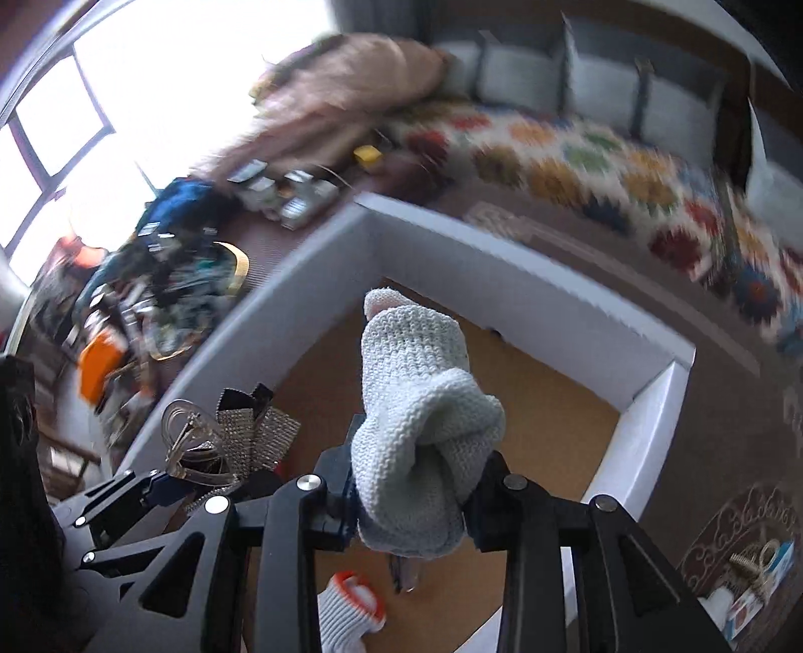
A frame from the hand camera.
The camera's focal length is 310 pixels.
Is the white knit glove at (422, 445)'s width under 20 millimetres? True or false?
False
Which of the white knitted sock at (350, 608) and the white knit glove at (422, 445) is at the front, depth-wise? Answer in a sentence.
Of the white knitted sock at (350, 608) and the white knit glove at (422, 445), nearest the camera position is the white knit glove.
